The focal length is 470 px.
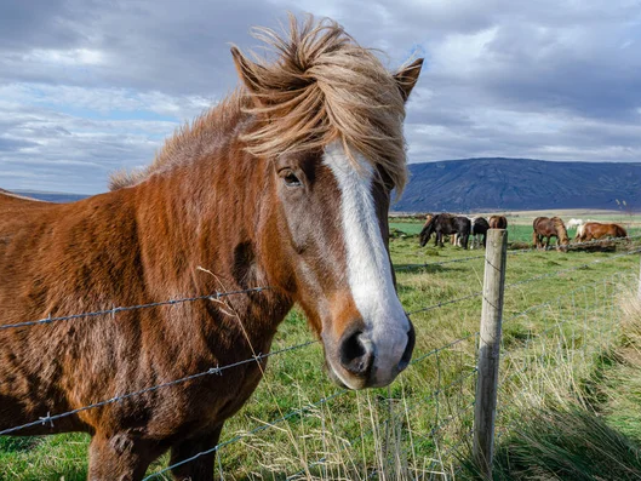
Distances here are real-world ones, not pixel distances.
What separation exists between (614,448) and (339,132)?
2990 millimetres

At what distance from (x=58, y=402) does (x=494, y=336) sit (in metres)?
2.52

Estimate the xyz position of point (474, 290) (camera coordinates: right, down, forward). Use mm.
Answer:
(3764, 1213, 11583)

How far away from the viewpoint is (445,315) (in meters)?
8.41

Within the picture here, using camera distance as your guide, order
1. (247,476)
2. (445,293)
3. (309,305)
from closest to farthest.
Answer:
(309,305), (247,476), (445,293)

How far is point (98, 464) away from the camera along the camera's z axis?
2288 mm

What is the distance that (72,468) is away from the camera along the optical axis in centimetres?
375

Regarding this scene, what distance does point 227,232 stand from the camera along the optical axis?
2472 millimetres

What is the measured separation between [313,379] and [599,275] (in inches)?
570

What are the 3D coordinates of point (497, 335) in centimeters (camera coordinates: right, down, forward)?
(112, 60, 299)

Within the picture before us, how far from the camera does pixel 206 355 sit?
237cm

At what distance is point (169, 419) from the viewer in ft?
7.49

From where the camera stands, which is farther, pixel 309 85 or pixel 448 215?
pixel 448 215

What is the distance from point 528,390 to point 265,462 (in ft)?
7.77

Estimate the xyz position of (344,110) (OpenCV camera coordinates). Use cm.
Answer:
(11, -58, 211)

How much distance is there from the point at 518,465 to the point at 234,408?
209 centimetres

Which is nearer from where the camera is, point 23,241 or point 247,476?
point 23,241

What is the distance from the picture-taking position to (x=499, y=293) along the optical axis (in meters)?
2.97

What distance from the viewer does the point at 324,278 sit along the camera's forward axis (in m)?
2.02

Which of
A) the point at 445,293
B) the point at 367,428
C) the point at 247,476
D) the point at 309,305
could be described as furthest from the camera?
the point at 445,293

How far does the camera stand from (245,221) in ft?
7.98

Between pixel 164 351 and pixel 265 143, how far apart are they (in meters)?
1.13
